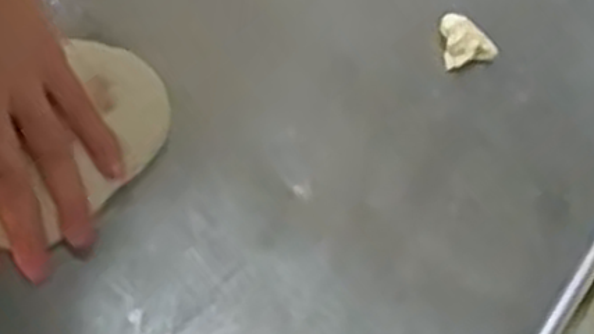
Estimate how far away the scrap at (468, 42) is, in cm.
53.8
